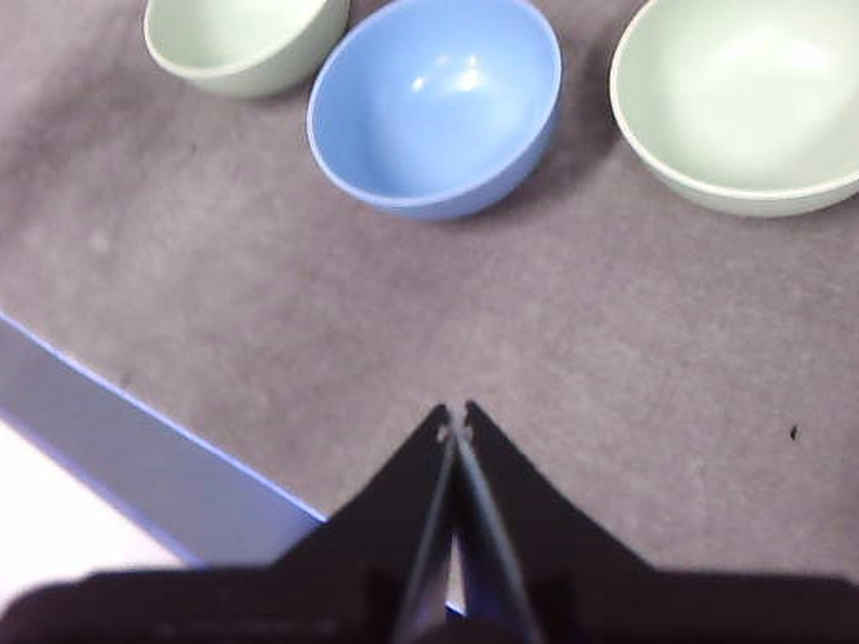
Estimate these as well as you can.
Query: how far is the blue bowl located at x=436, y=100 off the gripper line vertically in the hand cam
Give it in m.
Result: 0.009 up
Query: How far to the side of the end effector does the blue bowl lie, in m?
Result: 0.011 left
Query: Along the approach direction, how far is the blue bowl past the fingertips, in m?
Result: 0.336
